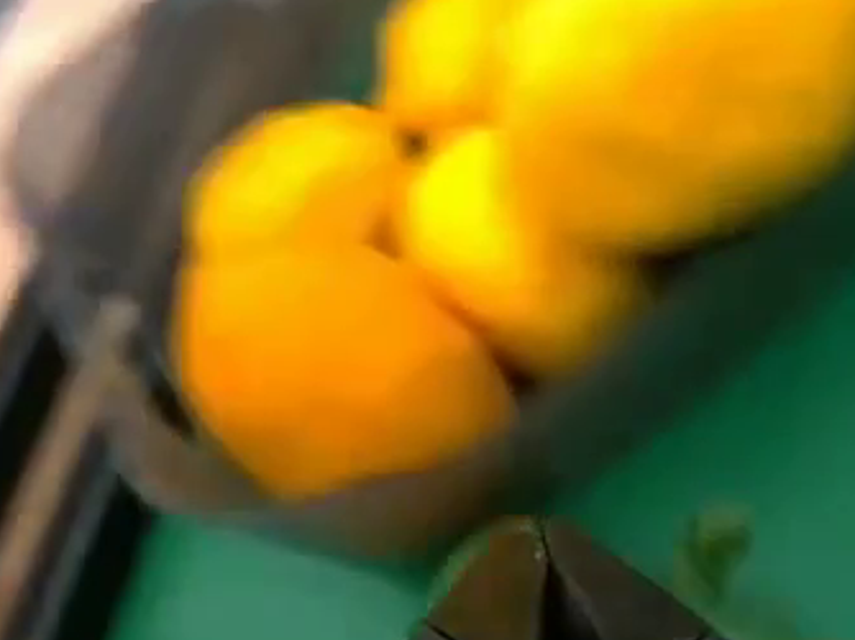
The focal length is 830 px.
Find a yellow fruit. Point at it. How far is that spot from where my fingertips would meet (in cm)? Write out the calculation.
Where the fingertips would meet: at (511, 555), depth ≈ 11.0 cm
Yellow fruit: at (344, 387), depth ≈ 15.4 cm
Forward = object depth − fingertip depth = 15.4 − 11.0 = 4.4 cm
Right of the fingertips ≈ -2.7 cm
Down from the fingertips ≈ -2.3 cm
Distance = √(forward² + right² + down²) = √(4.4² + (-2.7)² + (-2.3)²) = 5.7 cm
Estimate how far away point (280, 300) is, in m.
0.157
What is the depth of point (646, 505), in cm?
19.7
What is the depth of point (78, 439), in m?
0.243
